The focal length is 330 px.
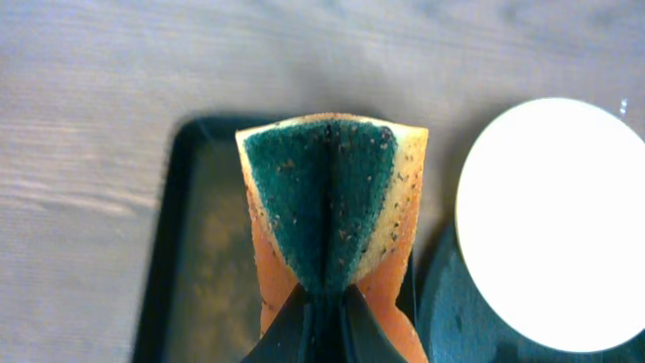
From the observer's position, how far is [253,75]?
1.042 ft

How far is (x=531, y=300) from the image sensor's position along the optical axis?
0.252 metres

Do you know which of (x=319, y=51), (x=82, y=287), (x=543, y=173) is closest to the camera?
(x=82, y=287)

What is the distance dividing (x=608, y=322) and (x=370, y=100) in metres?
0.264

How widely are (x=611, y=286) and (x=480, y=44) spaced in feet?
0.821

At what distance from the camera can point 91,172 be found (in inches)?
11.08

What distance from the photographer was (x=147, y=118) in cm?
30.0

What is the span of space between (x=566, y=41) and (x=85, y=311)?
51.6cm

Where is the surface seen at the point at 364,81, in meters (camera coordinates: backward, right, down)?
(-0.320, 0.038, -0.099)

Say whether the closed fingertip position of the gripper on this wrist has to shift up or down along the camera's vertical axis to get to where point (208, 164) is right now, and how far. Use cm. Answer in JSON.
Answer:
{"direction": "up", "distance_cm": 4.9}

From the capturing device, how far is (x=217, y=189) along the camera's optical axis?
27.8cm

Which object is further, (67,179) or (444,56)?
(444,56)

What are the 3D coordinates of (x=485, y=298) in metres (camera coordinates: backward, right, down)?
(-0.248, 0.122, 0.089)

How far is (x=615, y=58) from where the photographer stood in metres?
0.341

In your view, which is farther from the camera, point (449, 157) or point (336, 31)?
point (336, 31)

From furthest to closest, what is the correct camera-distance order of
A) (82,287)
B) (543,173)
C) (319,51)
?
(319,51) → (543,173) → (82,287)

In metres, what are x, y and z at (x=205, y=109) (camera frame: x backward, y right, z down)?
(-0.305, -0.113, -0.068)

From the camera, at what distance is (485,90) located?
322mm

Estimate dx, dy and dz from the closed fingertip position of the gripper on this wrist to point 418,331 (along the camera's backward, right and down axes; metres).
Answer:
(-0.152, 0.072, 0.080)

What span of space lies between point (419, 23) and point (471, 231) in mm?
224

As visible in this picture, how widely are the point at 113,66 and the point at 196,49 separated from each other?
0.080 meters

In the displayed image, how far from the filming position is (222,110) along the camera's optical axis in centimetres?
30.5

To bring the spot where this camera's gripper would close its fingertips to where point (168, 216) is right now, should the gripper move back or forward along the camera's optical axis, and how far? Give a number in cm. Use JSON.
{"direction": "forward", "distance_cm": 15.0}

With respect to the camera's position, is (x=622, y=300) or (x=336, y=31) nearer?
(x=622, y=300)

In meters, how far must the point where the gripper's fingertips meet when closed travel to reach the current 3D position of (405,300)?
0.167

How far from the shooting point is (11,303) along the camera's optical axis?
24.7 cm

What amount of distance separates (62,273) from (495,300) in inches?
13.28
